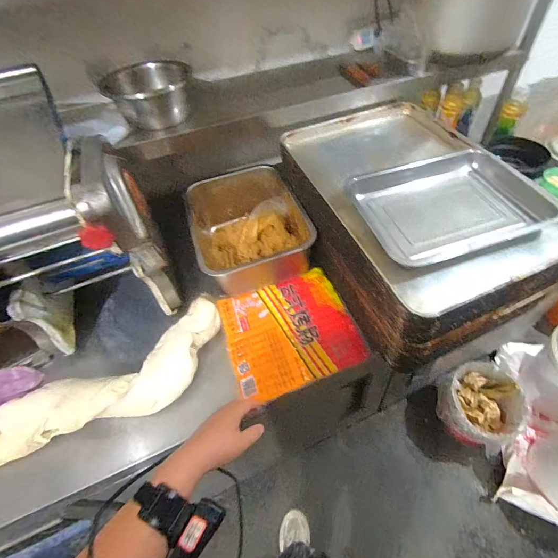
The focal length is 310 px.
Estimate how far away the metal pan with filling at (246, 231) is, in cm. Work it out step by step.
Opposite edges: (196, 261), (315, 228)
True span ≈ 32.1 cm
Span in pixels = √((315 - 196)² + (261 - 228)²) = 123 px
Distance from the camera = focal length · true span / span in pixels = 310 · 32.1 / 123 = 80.9 cm
